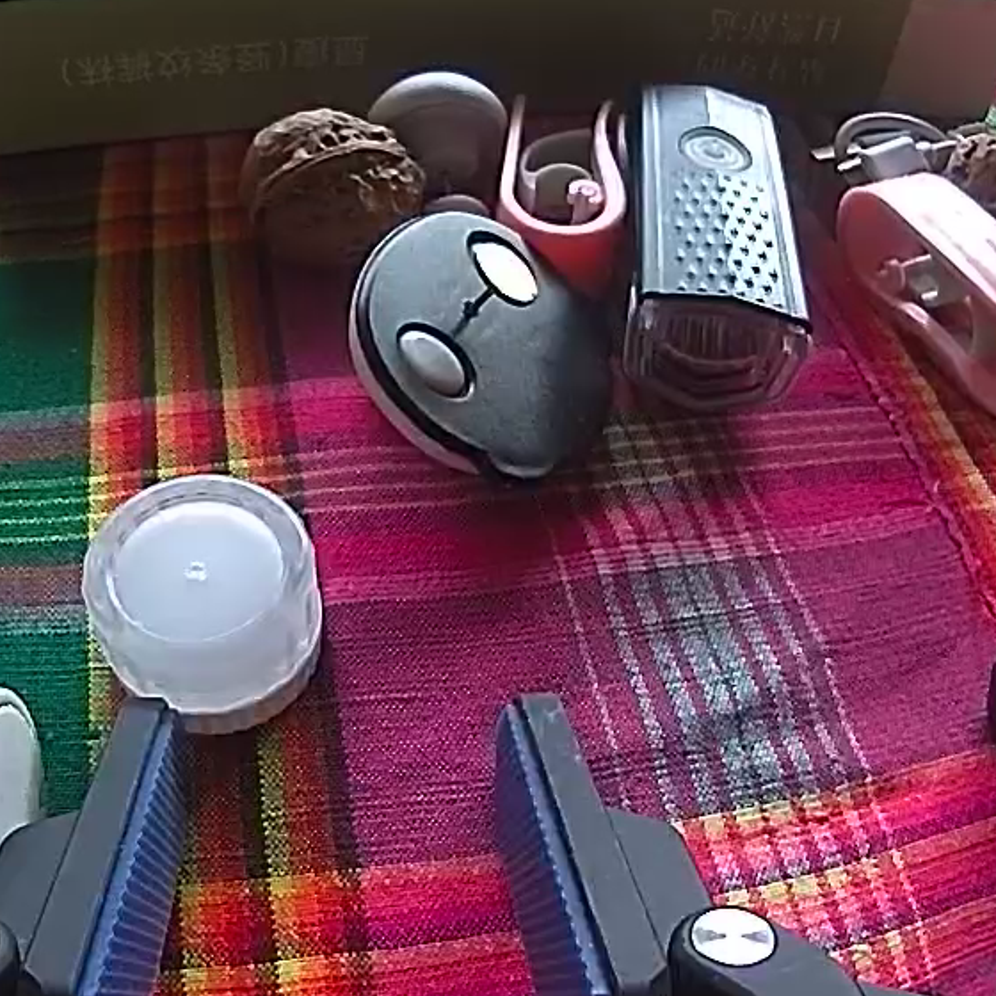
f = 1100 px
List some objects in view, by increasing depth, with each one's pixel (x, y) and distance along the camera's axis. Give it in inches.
clear plastic container: [201, 593], 4.8 in
black round case: [488, 361], 5.8 in
pink clip: [564, 194], 7.1 in

